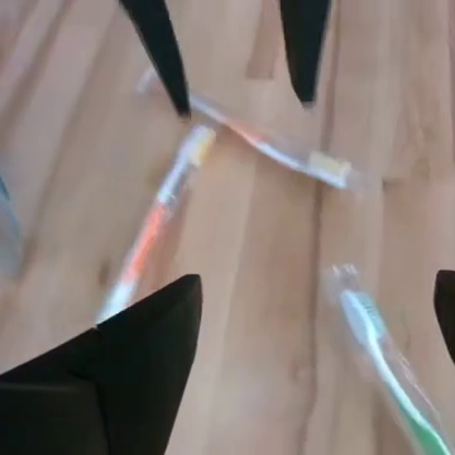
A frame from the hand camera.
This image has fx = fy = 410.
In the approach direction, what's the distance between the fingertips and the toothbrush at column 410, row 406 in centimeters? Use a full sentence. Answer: Counting only the direction the gripper points, the toothbrush at column 410, row 406 is ahead of the jaw tips by 6.5 centimeters.
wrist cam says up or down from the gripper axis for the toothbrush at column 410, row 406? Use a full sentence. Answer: To point straight at the toothbrush at column 410, row 406, the robot's hand shifts in its camera picture down.
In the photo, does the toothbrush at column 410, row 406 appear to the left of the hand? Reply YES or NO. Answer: NO
